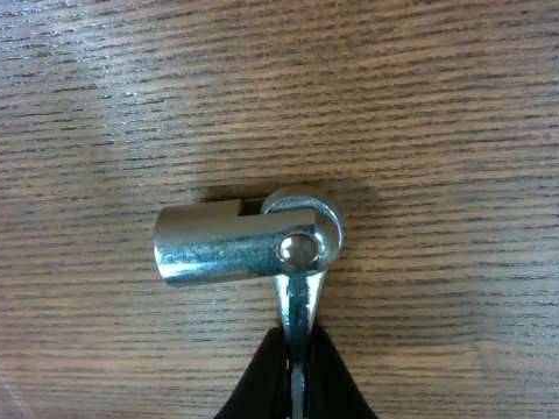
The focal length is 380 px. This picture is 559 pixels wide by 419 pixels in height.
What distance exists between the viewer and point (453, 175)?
0.250 feet

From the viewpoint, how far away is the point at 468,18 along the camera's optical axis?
6.6 cm

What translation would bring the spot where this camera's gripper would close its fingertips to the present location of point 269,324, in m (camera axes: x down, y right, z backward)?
(-0.005, -0.007, -0.002)

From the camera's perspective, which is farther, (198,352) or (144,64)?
(198,352)

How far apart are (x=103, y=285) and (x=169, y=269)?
0.116 ft

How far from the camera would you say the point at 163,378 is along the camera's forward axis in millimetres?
110

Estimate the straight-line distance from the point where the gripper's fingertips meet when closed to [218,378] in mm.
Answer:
28

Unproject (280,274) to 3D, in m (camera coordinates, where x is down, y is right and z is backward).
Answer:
(0.013, 0.000, -0.077)

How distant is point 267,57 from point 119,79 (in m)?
0.03

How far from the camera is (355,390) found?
6.3cm

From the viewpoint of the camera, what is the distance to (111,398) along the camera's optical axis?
4.59 inches

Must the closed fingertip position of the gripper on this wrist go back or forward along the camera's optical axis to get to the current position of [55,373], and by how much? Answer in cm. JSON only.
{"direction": "forward", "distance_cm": 2.1}

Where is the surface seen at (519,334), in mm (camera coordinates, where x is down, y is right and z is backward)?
(30, 57, -87)

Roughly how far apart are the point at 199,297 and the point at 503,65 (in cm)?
8.4

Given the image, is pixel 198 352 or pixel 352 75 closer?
pixel 352 75

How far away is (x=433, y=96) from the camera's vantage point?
0.234ft

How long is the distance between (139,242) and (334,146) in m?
0.05

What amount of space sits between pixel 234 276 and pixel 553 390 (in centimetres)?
8.5

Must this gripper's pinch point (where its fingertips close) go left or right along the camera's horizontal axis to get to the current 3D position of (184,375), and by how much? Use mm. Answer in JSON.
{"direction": "left", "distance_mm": 31}

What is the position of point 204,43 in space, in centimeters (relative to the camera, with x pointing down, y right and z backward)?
(-3.3, -1.5, -7.5)

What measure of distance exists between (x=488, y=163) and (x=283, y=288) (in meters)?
0.05

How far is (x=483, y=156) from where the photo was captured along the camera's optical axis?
0.07 m

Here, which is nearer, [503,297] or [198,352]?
[503,297]

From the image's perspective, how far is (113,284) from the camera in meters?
0.10

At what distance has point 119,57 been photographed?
7.8cm
